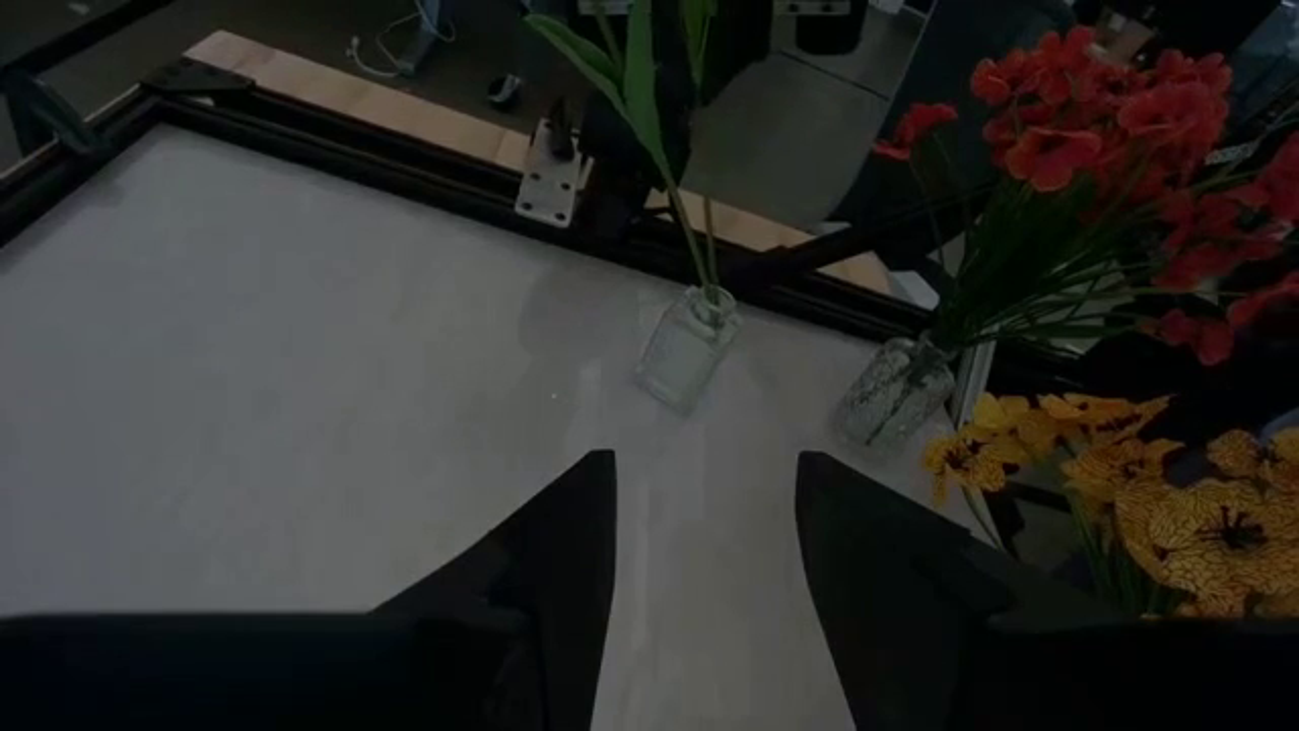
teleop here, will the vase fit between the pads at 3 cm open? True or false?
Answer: False
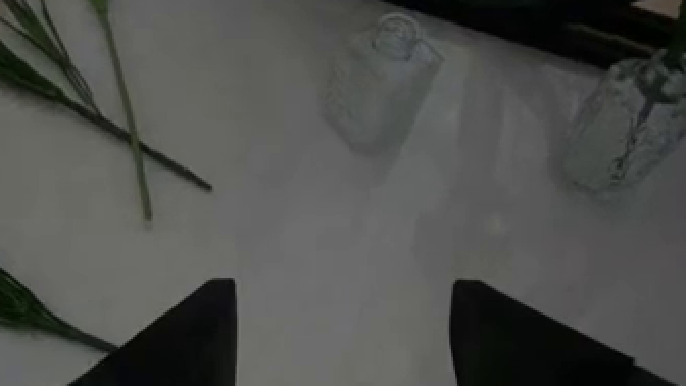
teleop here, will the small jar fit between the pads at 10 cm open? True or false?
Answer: True
